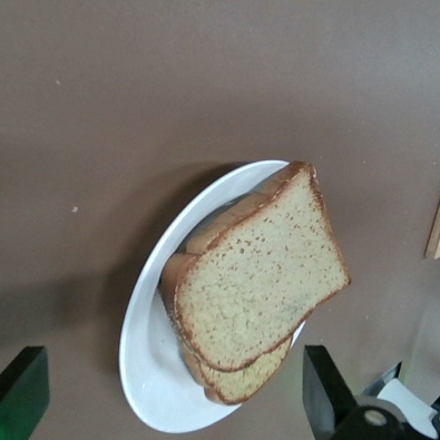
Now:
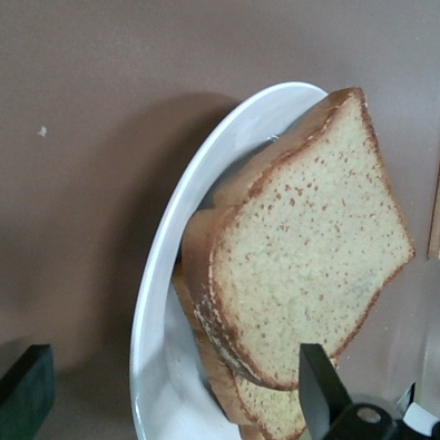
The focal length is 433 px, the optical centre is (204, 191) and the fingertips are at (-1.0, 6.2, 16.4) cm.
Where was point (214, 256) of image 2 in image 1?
[178, 288]
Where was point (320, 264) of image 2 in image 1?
[261, 291]
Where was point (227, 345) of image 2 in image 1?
[185, 342]
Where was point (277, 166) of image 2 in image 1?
[232, 227]
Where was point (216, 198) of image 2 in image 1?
[188, 245]
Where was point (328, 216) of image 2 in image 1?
[271, 258]
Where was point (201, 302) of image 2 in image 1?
[169, 314]
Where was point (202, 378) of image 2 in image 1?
[179, 353]
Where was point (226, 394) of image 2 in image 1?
[193, 367]
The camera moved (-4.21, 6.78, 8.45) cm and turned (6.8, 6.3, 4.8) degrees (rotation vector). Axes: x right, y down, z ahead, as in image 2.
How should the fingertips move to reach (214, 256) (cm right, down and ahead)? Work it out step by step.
Same point in image 1: (178, 288)
Lens distortion: small
Corrected for the turn = (178, 288) rotated by (-6.8, -6.3, -4.8) degrees = (139, 349)
Parallax in y = 349 - 256 = 93 px
Pixels from centre = 349 - 191 = 158 px
Depth = (focal length · move down - pixels from centre · move ahead) / parallax = (433 · 6.78 - 158 · 8.45) / 93 = (2935.74 - 1335.1) / 93 = 1600.64 / 93 = 17.2 cm
Right of the camera = (x - centre x) · depth / focal length = (214 - 204) · 17.2 / 433 = 0.4 cm
Down from the camera = (y - centre y) · depth / focal length = (256 - 191) · 17.2 / 433 = 2.6 cm
Offset = (right, down, depth) - fingertips = (0.4, 2.6, 17.2) - (-1.0, 6.2, 16.4) = (1.4, -3.6, 0.8) cm
Between the fingers? no
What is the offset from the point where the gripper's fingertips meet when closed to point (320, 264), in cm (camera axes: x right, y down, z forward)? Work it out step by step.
Same point in image 1: (261, 291)
Lens distortion: small
Corrected for the turn = (261, 291) rotated by (-6.8, -6.3, -4.8) degrees = (225, 342)
Parallax in x = 225 - 320 = -95 px
Pixels from centre = 225 - 204 = 21 px
Depth = (focal length · move right - pixels from centre · move ahead) / parallax = (433 · (-4.21) - 21 · 8.45) / (-95) = (-1822.93 - 177.45) / (-95) = -2000.38 / (-95) = 21.1 cm
Right of the camera = (x - centre x) · depth / focal length = (320 - 204) · 21.1 / 433 = 5.7 cm
Down from the camera = (y - centre y) · depth / focal length = (264 - 191) · 21.1 / 433 = 3.6 cm
Offset = (right, down, depth) - fingertips = (5.7, 3.6, 21.1) - (-1.0, 6.2, 16.4) = (6.7, -2.6, 4.7) cm
Between the fingers? no
